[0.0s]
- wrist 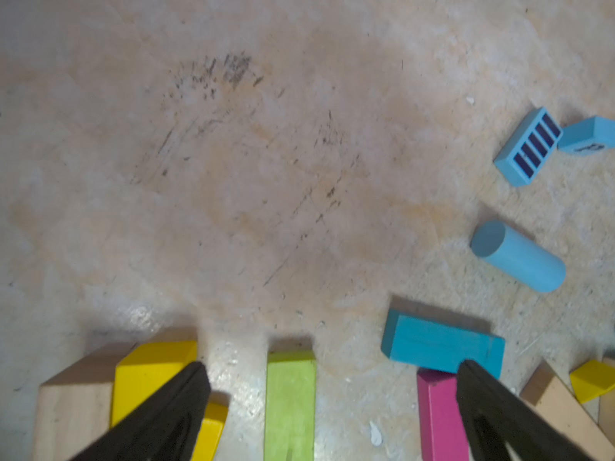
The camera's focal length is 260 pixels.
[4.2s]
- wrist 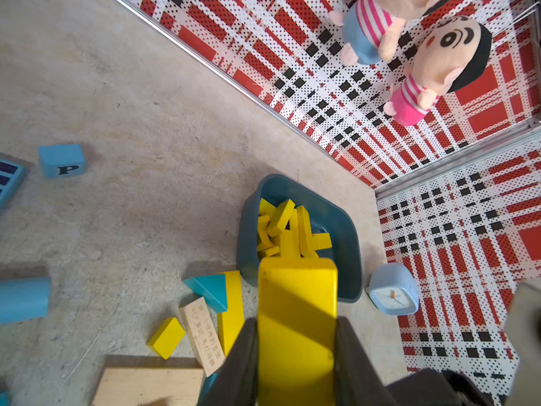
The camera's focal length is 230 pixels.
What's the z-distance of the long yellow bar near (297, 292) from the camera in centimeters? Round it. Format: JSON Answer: {"result_cm": 8}
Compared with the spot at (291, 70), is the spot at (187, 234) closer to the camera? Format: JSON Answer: {"result": true}
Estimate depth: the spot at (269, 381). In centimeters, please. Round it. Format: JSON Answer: {"result_cm": 8}
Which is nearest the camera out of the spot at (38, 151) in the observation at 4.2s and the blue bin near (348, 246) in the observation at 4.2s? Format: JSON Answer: {"result": "spot at (38, 151) in the observation at 4.2s"}
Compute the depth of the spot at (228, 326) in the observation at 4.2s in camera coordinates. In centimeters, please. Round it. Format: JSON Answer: {"result_cm": 29}
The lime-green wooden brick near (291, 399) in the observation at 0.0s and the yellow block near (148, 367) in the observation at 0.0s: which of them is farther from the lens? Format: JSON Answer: {"result": "lime-green wooden brick"}
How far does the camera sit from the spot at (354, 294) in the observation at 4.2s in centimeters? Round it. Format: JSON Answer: {"result_cm": 39}
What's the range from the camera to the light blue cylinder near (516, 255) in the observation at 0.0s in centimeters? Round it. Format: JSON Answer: {"result_cm": 17}
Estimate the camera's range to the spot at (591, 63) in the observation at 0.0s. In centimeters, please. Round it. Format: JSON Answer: {"result_cm": 22}
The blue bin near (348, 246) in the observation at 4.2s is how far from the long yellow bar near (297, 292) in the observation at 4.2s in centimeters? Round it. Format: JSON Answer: {"result_cm": 40}
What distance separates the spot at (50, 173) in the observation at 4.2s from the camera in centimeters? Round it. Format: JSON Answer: {"result_cm": 24}
